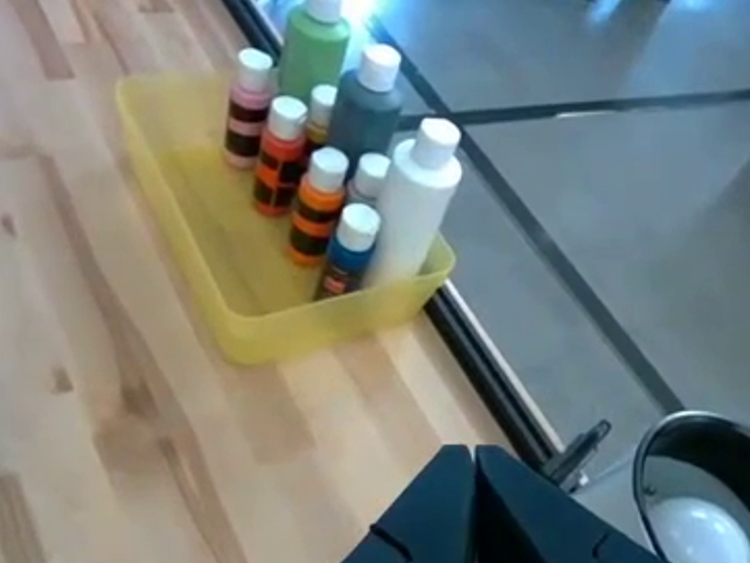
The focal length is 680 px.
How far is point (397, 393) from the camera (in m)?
0.515
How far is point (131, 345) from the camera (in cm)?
46.9
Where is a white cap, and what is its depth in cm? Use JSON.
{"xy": [377, 71], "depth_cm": 47.3}
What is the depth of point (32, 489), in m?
0.395
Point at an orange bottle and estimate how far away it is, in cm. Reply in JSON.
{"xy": [285, 129], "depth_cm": 51.3}
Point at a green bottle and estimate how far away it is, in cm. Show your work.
Location: (316, 36)
Opposite edges: (283, 42), (342, 52)
Size in the image = sqrt((342 - 283)^2 + (52 - 42)^2) = 60 px
Physical size: about 4.8 cm
Depth = focal length * physical size / size in the image = 680 * 4.8 / 60 = 54.4 cm
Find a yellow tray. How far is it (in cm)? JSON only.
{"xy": [252, 287], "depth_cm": 53.0}
